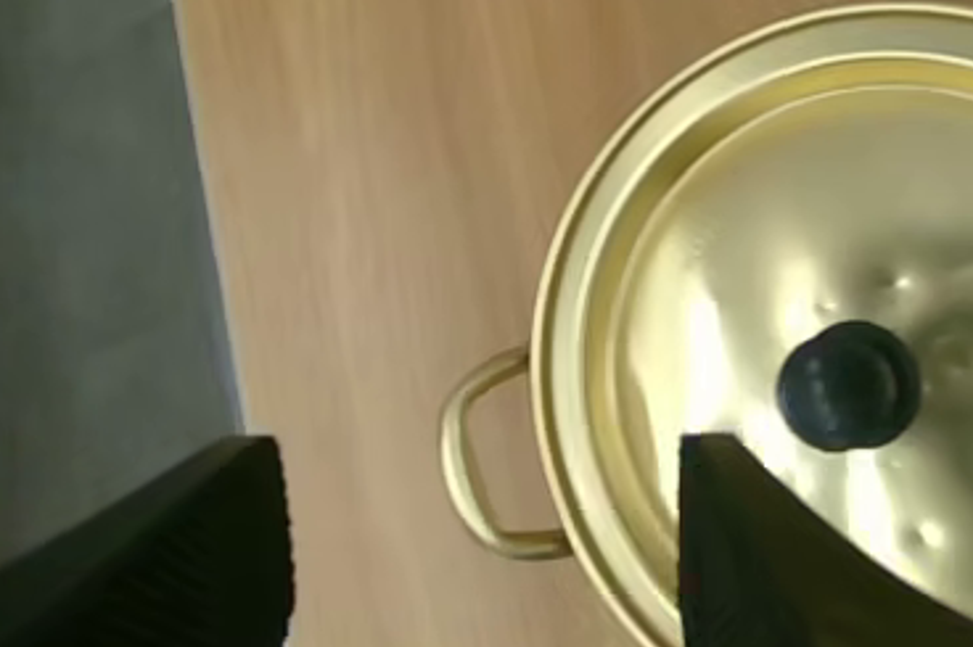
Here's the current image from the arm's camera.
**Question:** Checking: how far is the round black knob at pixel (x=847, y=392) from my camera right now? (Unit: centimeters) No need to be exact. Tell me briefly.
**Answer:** About 21 cm from the camera.

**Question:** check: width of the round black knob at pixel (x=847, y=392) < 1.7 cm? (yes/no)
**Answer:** No

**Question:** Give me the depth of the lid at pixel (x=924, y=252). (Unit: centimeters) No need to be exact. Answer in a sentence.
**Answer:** I'd estimate 24 cm.

